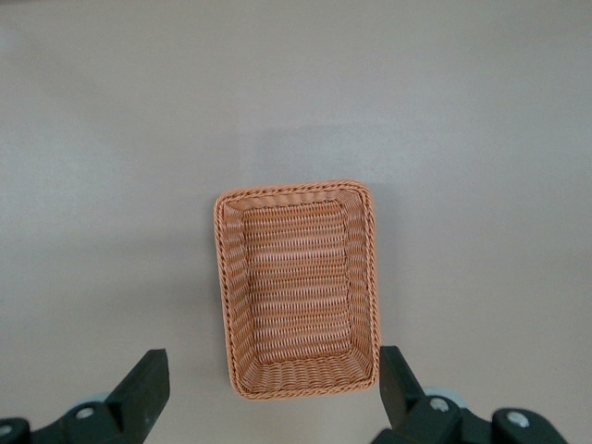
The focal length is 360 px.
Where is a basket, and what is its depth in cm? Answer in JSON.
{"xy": [294, 244], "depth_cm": 60.7}
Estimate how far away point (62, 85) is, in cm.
58.4
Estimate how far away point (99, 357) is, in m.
0.626
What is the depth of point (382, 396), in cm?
14.7
